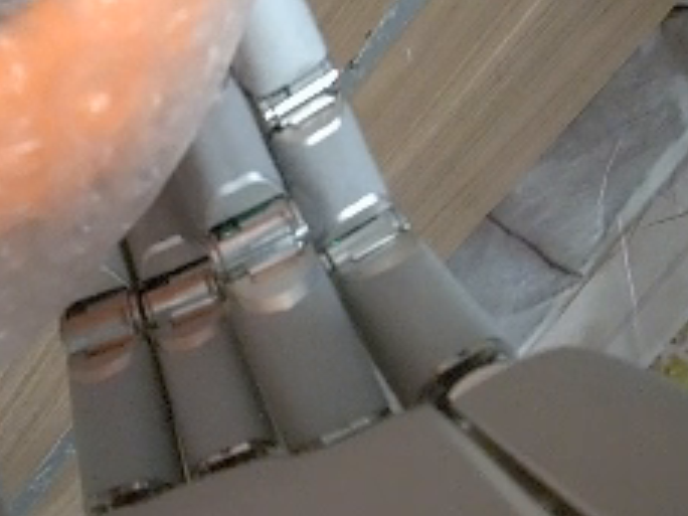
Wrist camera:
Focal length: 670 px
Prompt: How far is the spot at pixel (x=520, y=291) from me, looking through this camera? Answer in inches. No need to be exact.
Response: 20

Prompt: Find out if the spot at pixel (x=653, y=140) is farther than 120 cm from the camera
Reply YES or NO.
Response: NO

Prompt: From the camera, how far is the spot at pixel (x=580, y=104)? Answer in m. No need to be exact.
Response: 0.52

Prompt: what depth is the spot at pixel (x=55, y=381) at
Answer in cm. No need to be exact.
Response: 28

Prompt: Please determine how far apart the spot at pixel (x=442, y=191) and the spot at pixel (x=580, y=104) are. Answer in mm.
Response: 130

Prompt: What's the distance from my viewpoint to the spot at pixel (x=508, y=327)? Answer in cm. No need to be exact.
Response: 51

